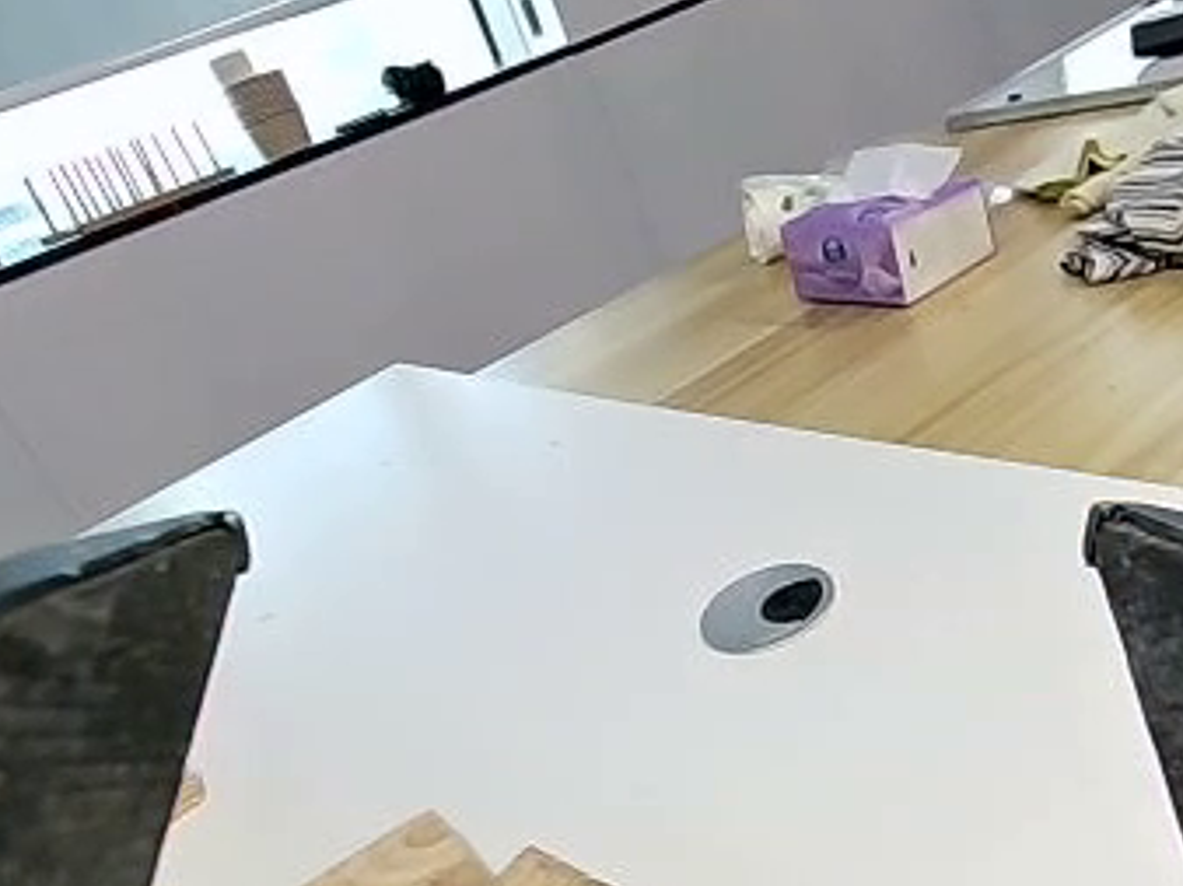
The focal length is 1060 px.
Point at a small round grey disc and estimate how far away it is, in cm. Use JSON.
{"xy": [782, 600], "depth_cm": 45.7}
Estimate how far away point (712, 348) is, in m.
0.835
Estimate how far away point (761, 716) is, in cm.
39.6
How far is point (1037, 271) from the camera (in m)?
0.720
